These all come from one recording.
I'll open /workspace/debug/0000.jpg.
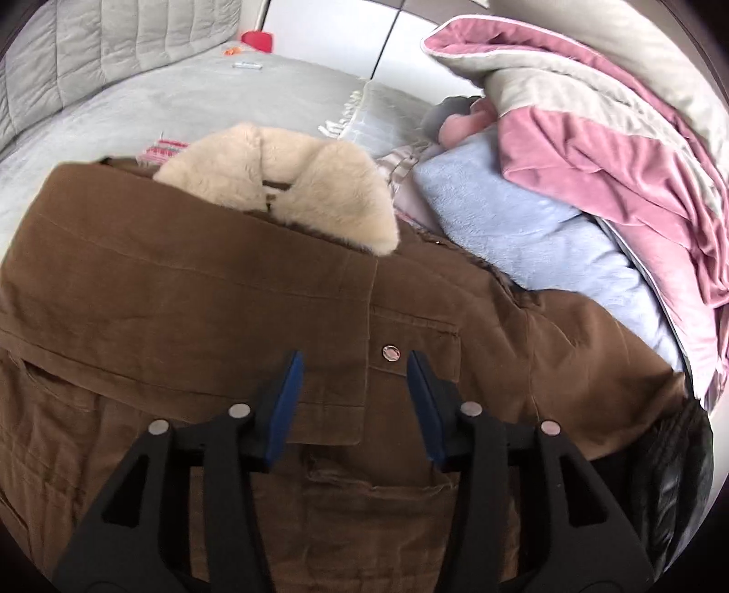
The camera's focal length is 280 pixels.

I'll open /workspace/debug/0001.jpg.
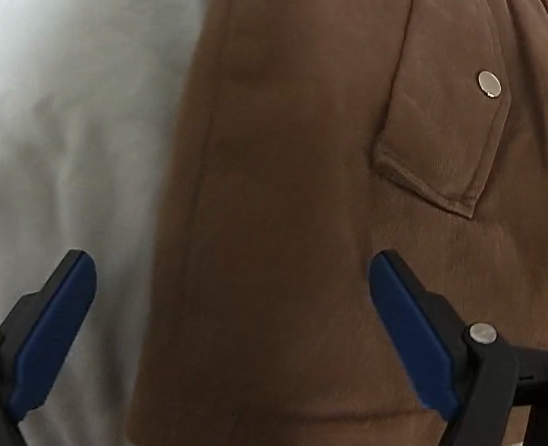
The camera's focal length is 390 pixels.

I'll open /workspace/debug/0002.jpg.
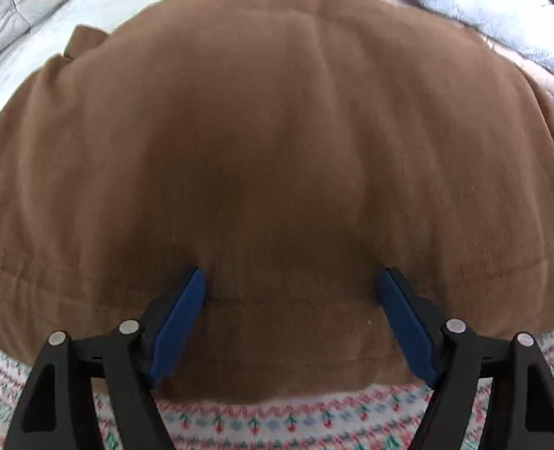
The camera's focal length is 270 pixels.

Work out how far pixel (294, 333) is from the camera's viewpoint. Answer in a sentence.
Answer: It's roughly 10.9 centimetres from the lens.
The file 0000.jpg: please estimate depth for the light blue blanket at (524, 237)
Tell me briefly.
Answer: Approximately 24.1 centimetres.
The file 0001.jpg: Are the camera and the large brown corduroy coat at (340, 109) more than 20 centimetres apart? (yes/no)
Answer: No.
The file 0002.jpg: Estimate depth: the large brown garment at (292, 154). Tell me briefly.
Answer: Estimated at 11.6 centimetres.
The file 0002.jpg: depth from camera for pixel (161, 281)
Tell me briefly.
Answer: About 11.4 centimetres from the camera.
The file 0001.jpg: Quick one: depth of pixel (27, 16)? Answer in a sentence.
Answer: The depth is 13.1 centimetres.
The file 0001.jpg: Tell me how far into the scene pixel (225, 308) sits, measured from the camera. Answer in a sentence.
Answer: Its depth is about 11.3 centimetres.
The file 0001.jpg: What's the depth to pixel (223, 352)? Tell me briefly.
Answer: Looks like 11.1 centimetres.
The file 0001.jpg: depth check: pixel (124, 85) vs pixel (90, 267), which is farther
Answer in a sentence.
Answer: Pixel (124, 85) is more distant.
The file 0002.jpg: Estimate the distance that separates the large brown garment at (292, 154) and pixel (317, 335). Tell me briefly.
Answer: About 7.9 centimetres apart.
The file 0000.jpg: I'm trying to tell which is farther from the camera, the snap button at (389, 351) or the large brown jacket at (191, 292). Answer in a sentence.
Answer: The snap button sits farther back.
